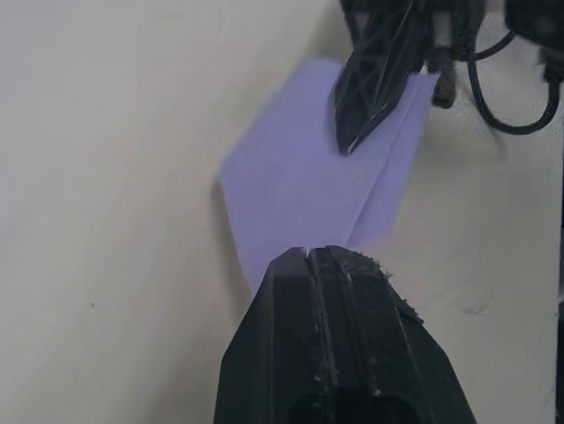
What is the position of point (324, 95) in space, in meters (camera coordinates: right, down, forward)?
(0.018, -0.050, 0.190)

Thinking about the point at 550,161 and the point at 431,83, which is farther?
the point at 550,161

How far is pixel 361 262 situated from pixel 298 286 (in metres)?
0.01

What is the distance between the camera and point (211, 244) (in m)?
0.21

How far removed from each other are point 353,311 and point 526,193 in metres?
0.24

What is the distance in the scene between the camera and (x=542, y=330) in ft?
0.69

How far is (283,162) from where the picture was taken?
0.606 ft

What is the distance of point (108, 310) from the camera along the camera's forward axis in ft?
0.60

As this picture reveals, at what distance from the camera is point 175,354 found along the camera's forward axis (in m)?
0.17

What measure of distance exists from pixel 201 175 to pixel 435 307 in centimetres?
13.3

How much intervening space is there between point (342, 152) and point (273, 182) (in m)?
0.03

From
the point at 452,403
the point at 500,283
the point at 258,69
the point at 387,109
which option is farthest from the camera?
the point at 258,69

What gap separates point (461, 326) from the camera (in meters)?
0.20

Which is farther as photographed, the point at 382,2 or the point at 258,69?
the point at 258,69

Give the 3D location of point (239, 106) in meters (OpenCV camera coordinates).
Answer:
(-0.025, -0.062, 0.259)

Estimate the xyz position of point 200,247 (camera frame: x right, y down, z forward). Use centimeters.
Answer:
(-3.8, 1.7, 20.4)

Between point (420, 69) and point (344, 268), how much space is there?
140 mm

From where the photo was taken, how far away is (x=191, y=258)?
20.0 cm

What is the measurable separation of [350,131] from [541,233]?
14.8 centimetres

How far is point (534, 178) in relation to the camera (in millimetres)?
270

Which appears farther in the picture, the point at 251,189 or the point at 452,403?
the point at 251,189

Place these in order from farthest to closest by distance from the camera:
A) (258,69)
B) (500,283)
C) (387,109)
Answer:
(258,69) → (500,283) → (387,109)

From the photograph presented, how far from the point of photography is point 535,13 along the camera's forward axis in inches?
7.10
